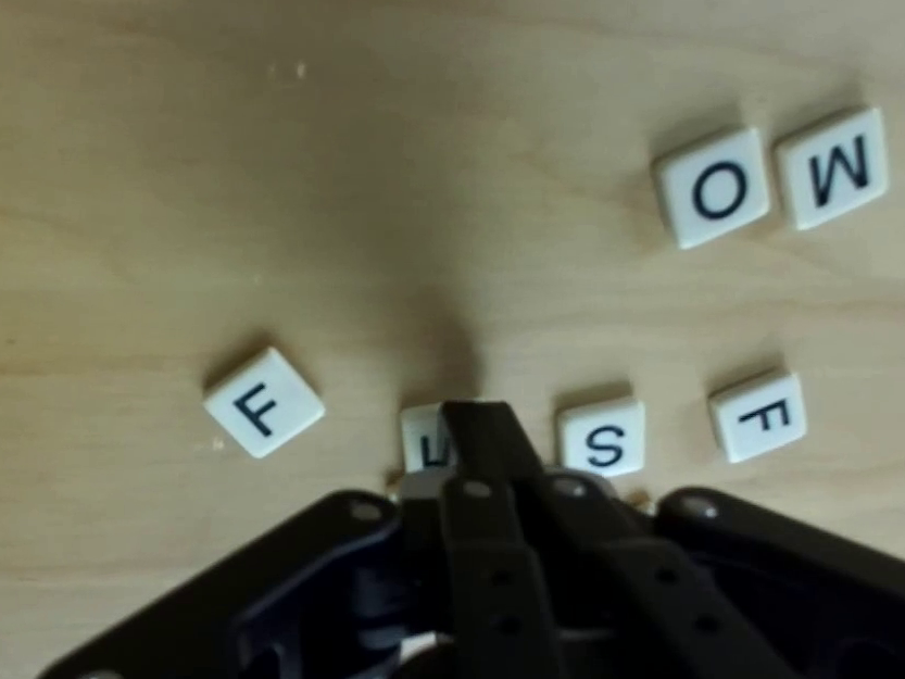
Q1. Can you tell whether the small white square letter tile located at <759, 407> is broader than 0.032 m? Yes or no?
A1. No.

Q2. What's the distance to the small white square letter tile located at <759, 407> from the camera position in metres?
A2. About 0.18 m.

